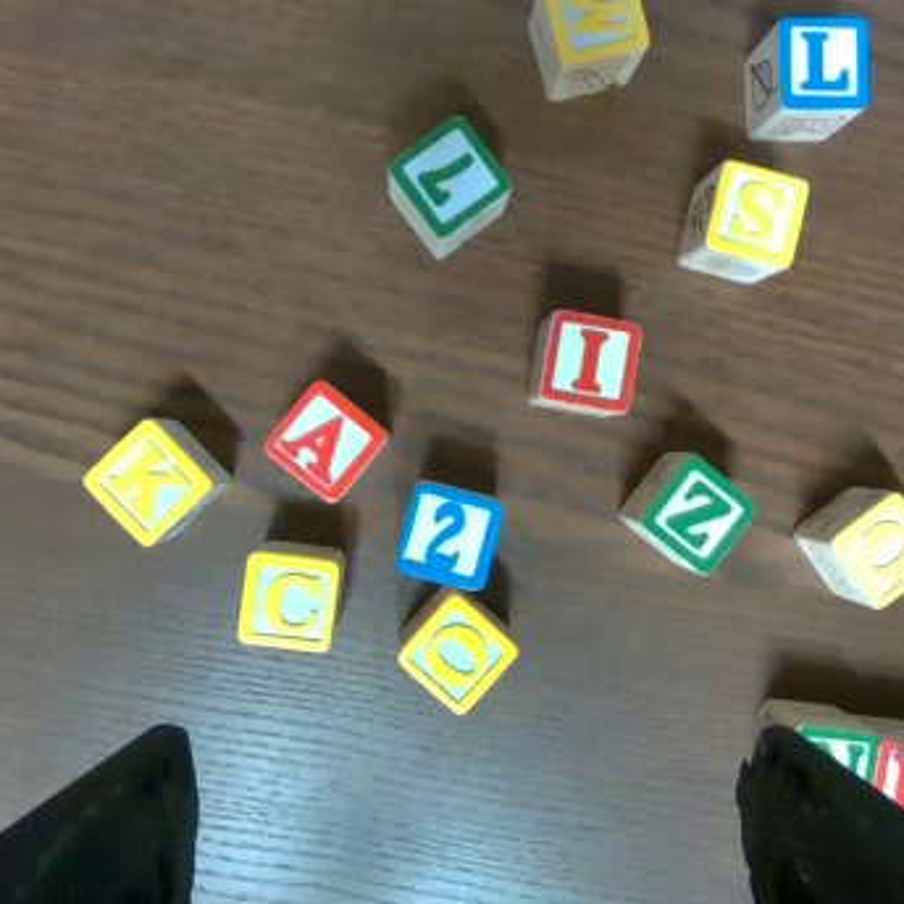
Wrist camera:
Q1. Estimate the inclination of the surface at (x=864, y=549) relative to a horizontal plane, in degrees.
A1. 3 degrees

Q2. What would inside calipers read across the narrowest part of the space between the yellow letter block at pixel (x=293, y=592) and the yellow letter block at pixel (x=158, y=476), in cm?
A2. 2.2 cm

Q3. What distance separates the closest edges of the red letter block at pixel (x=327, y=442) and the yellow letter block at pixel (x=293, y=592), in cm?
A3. 1.6 cm

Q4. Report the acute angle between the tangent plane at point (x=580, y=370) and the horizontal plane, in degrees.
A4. 1 degree

